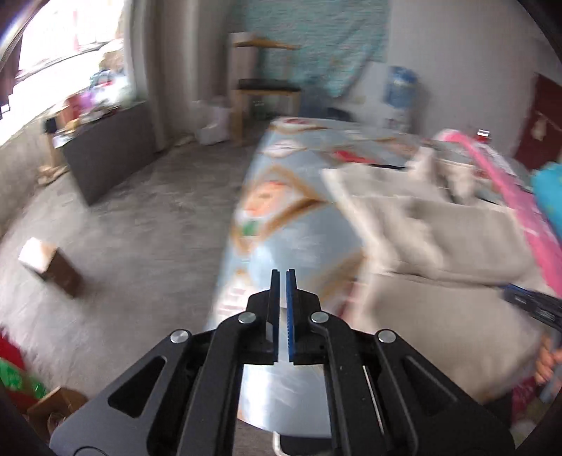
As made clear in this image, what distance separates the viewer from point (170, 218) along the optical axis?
0.907m

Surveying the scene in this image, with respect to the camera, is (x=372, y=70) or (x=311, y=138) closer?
(x=311, y=138)

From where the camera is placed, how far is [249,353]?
0.065 m

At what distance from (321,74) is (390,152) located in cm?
165.4

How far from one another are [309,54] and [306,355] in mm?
2113

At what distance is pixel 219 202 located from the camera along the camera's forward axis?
100.2 centimetres

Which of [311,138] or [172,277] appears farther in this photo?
[172,277]

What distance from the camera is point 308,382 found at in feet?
0.470

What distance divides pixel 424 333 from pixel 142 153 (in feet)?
4.996

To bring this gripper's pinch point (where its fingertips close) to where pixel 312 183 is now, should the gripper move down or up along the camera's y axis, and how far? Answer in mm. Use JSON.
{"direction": "up", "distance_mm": 98}

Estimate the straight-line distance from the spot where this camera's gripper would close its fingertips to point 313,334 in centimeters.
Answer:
6.0

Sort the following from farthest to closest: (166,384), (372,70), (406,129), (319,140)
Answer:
(406,129) → (372,70) → (319,140) → (166,384)

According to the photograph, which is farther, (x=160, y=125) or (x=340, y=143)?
(x=160, y=125)

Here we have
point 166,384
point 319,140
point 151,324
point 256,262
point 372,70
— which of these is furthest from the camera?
point 372,70

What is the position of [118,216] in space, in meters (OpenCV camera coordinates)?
(-0.838, -0.044, 0.876)

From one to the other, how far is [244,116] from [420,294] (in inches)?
74.83

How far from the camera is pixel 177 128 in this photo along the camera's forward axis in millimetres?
1501

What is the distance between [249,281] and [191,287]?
1.912 feet

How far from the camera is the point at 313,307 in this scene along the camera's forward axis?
88 mm

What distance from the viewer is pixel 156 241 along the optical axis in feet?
2.677

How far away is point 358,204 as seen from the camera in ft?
0.855

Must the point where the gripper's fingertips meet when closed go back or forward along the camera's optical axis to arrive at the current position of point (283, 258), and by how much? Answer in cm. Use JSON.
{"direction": "forward", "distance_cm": 9.6}

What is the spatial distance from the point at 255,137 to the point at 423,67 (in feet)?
5.949

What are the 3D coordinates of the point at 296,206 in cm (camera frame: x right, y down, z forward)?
(1.9, -2.5, 28.1)

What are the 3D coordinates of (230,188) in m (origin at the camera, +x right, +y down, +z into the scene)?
(-0.261, -0.191, 1.083)

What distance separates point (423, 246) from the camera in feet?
0.696

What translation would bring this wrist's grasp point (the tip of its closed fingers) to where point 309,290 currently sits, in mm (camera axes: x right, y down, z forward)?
(27, 28, 69)
